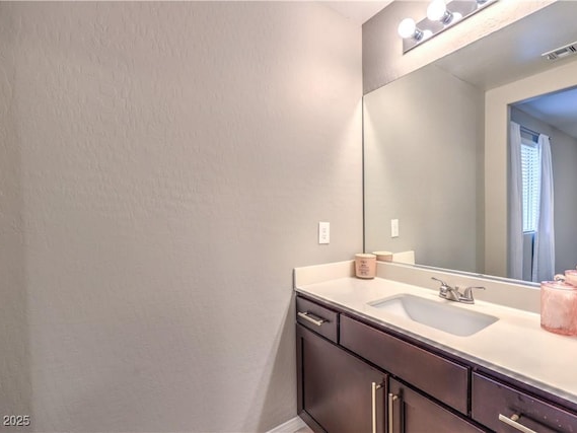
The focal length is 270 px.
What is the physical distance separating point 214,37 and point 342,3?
33.8 inches

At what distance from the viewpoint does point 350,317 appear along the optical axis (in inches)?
46.7

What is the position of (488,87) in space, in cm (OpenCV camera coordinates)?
(95, -61, 127)

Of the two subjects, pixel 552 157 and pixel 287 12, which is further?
pixel 287 12

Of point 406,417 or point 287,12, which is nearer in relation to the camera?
point 406,417

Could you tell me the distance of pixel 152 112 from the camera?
1.17m

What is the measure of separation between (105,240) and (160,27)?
91 centimetres

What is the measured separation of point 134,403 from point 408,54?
7.20ft

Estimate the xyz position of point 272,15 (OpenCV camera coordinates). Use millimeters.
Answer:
(-83, -1068, 1461)

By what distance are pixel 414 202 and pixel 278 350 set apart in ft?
3.84

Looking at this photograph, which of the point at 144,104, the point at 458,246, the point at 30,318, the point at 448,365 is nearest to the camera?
the point at 448,365

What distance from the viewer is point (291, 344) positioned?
1555mm

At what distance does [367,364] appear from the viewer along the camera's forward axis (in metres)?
1.10

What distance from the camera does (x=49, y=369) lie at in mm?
1005

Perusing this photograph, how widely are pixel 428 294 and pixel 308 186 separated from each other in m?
0.85

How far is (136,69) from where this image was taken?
3.72 ft

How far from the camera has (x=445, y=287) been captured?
4.19ft

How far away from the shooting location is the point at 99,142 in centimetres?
107

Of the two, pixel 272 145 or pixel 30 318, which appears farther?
pixel 272 145

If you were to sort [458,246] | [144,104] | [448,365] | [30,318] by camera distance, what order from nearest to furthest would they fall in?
[448,365]
[30,318]
[144,104]
[458,246]

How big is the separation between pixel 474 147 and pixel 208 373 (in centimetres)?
170

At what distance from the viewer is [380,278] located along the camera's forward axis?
5.55ft

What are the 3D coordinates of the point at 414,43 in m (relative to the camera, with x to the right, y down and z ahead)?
(0.71, -0.97, 1.51)
